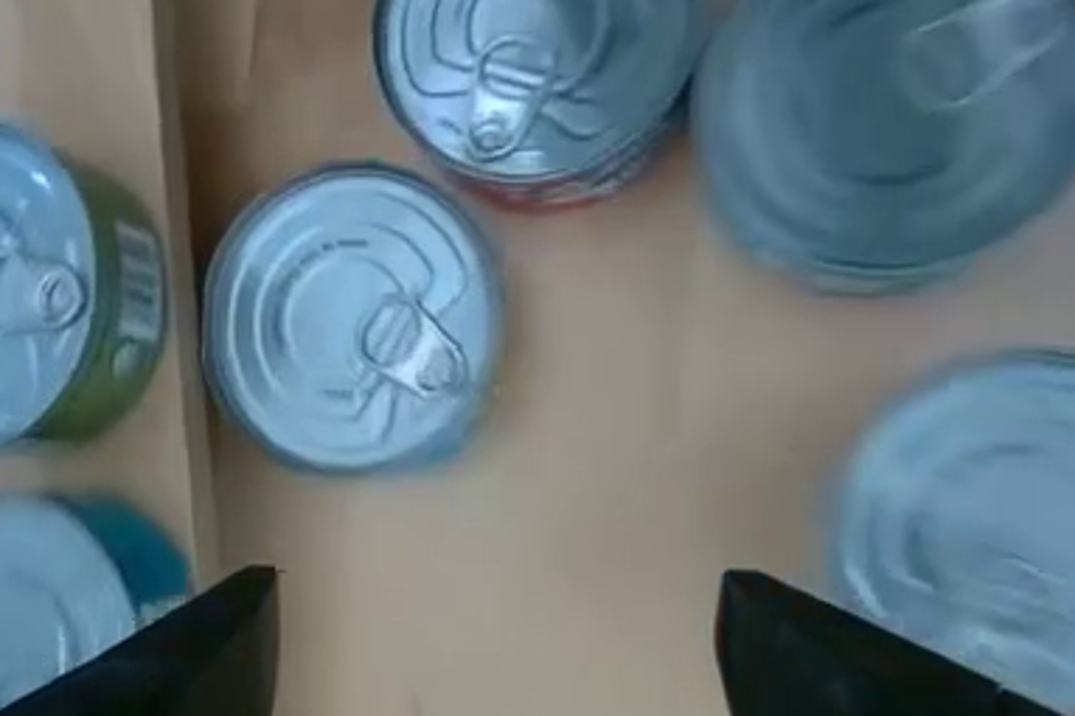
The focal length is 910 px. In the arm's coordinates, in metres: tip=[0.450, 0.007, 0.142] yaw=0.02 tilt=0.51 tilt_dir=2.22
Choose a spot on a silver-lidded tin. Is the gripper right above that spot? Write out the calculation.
Silver-lidded tin: pixel (349, 290)
Where the gripper would land: (626, 552)
Offset right in the picture ≈ -0.070 m
Offset up in the picture ≈ 0.072 m
Picture right, in the arm's axes = (cos(yaw), sin(yaw)) = (cos(0.02), sin(0.02)) = (1.000, 0.020)
Picture up, in the arm's axes = (-sin(yaw), cos(yaw)) = (-0.020, 1.000)
Move = offset right × picture right + offset up × picture up = -0.070 × (1.000, 0.020) + 0.072 × (-0.020, 1.000) = (-0.071, 0.071) m
Target = tip + move = (0.450, 0.007) + (-0.071, 0.071) = (0.379, 0.078) m
Length of the move = √((-0.071)² + 0.071²) = 0.100 m
Lined up (within 0.02 m)? 0.100 ≥ 0.02, so no
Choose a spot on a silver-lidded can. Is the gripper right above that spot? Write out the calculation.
Silver-lidded can: pixel (537, 37)
Where the gripper would land: (626, 552)
Offset right in the picture ≈ -0.013 m
Offset up in the picture ≈ 0.126 m
Picture right, in the arm's axes = (cos(yaw), sin(yaw)) = (cos(0.02), sin(0.02)) = (1.000, 0.020)
Picture up, in the arm's axes = (-sin(yaw), cos(yaw)) = (-0.020, 1.000)
Move = offset right × picture right + offset up × picture up = -0.013 × (1.000, 0.020) + 0.126 × (-0.020, 1.000) = (-0.016, 0.126) m
Target = tip + move = (0.450, 0.007) + (-0.016, 0.126) = (0.434, 0.133) m
Length of the move = √((-0.016)² + 0.126²) = 0.127 m
Lined up (within 0.02 m)? 0.127 ≥ 0.02, so no
